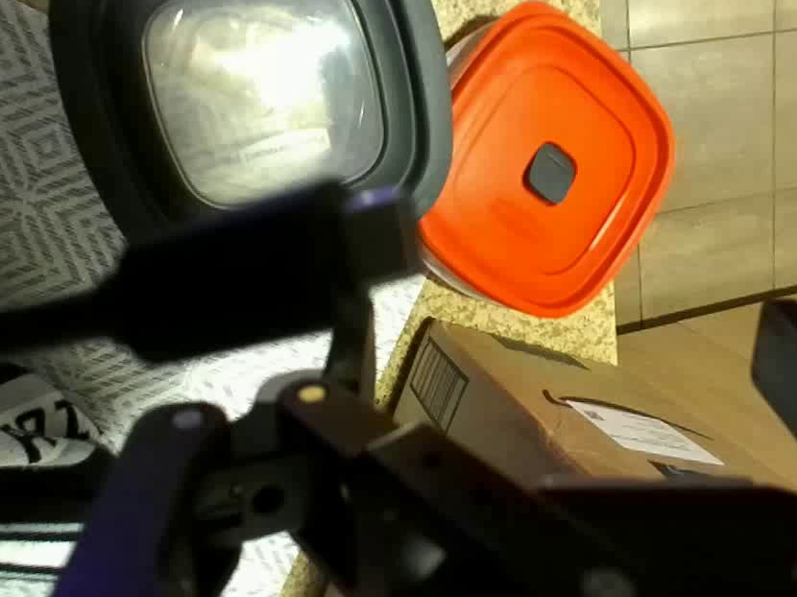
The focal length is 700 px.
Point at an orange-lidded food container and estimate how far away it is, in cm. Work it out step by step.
Position in the image: (534, 224)
Edges: (498, 301), (593, 34)
Size in the image = √((593 − 498)² + (301 − 34)²) = 283 px
Physical size ≈ 16.7 cm
Distance from the camera = focal length × physical size ÷ size in the image = 700 × 16.7 ÷ 283 = 41.3 cm
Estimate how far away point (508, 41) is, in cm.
39.2
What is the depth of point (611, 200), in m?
0.45
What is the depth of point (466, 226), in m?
0.41
